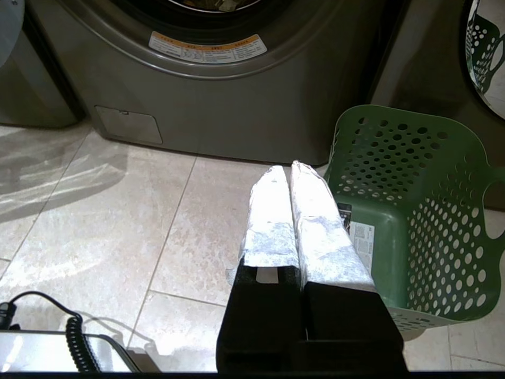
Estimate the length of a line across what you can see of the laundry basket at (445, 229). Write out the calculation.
True size ≈ 39.2 cm
Edges: (388, 108), (485, 314)
Apparent size = √((485 - 388)² + (314 - 108)²) = 228 px
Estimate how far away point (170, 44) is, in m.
0.713
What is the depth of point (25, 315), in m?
0.741
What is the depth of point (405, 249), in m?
0.842
